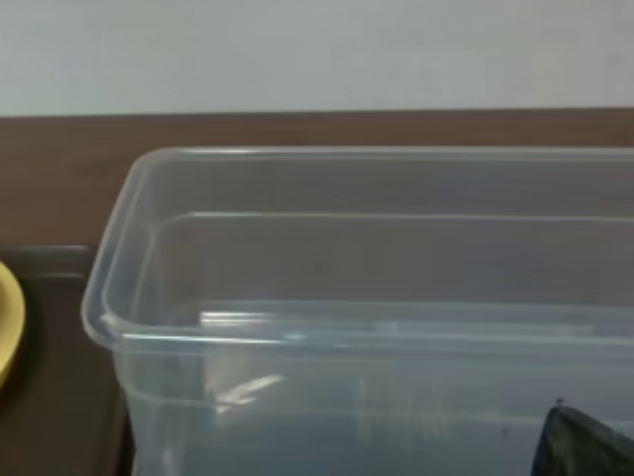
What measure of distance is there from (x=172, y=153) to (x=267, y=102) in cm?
25.3

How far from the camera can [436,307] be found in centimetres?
40.1

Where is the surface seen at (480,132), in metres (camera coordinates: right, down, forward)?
(0.125, -0.083, 0.568)

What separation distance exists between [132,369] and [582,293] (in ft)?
0.834

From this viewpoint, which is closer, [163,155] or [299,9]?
[163,155]

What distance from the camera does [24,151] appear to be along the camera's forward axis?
524 millimetres

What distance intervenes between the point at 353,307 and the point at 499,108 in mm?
283

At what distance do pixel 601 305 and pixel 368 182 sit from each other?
147 millimetres

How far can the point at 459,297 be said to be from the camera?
39.9 centimetres

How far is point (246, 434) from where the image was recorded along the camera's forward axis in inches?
11.01

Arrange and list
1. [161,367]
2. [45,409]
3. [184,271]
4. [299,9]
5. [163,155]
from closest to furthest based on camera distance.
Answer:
1. [161,367]
2. [45,409]
3. [163,155]
4. [184,271]
5. [299,9]

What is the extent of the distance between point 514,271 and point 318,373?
173mm

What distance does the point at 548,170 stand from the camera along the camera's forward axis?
1.182 ft

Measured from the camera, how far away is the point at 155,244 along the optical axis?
340 millimetres

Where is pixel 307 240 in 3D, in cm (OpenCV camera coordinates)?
(-0.7, 0.1, 37.8)

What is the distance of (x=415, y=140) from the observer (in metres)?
0.555

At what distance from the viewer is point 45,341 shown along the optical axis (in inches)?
13.52

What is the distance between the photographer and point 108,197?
472mm

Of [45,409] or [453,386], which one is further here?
[45,409]

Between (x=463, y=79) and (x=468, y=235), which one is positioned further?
(x=463, y=79)

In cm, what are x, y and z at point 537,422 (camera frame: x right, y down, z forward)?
(8.0, 6.9, 27.8)

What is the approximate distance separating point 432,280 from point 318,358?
159mm

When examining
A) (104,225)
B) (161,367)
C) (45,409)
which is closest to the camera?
(161,367)
